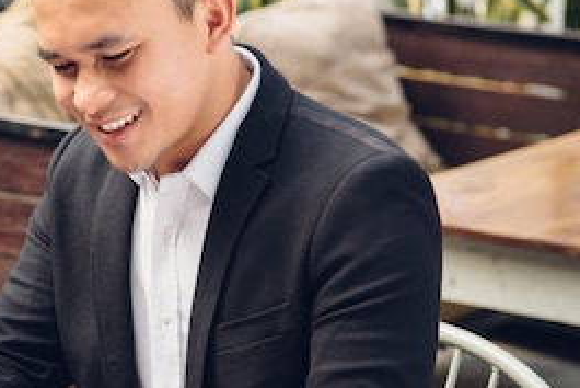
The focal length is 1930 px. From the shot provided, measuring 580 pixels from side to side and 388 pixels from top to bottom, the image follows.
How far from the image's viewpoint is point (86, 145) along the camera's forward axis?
2.24 metres

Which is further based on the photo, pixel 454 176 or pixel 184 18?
pixel 454 176

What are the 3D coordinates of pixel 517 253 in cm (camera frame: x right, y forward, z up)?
(39, 338, -10)

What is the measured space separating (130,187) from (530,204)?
1558 millimetres

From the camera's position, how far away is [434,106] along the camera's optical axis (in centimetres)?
518

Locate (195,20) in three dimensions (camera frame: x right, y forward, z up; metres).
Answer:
(-0.10, 2.02, 0.18)

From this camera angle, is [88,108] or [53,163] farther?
[53,163]

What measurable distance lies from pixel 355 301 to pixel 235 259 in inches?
6.0

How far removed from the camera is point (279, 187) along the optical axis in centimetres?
205

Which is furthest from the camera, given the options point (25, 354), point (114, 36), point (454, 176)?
point (454, 176)

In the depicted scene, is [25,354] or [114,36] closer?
[114,36]

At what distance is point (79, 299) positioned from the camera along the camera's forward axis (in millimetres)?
2189

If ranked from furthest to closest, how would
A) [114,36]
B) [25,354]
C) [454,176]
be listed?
1. [454,176]
2. [25,354]
3. [114,36]

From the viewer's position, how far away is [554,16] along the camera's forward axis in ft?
20.0

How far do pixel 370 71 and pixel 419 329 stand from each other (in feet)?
10.1

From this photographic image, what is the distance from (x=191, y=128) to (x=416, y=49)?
10.4ft

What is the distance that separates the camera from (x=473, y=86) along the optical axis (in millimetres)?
5122

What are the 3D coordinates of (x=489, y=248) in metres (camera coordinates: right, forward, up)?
(0.35, 3.40, -0.10)

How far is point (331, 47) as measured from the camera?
4.89 metres

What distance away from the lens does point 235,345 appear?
2.03m

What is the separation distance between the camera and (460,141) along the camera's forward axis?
16.9 feet

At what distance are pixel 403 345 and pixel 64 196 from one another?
0.49m

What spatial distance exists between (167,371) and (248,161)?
0.25 meters
